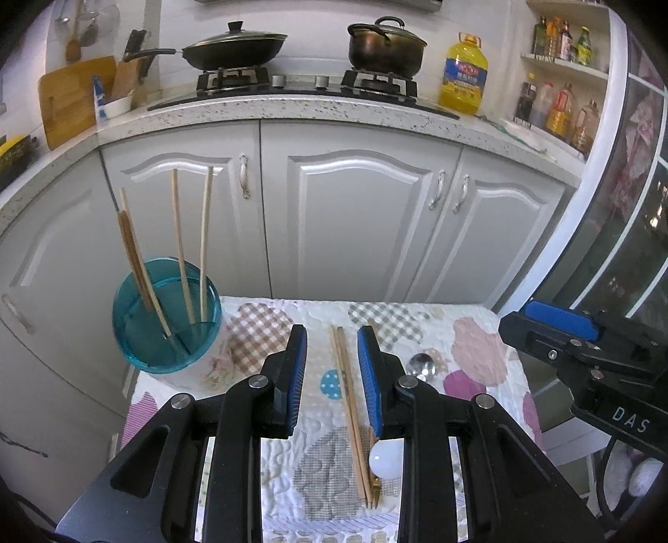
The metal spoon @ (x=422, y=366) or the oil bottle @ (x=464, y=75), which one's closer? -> Closer: the metal spoon
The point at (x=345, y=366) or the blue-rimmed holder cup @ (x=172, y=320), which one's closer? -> Closer: the blue-rimmed holder cup @ (x=172, y=320)
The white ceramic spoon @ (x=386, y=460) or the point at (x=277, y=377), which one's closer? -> Closer: the point at (x=277, y=377)
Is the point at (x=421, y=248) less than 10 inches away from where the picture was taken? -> No.
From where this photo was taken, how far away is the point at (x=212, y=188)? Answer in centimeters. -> Estimated at 53.4 centimeters.
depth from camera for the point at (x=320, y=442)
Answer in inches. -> Approximately 9.7 inches.
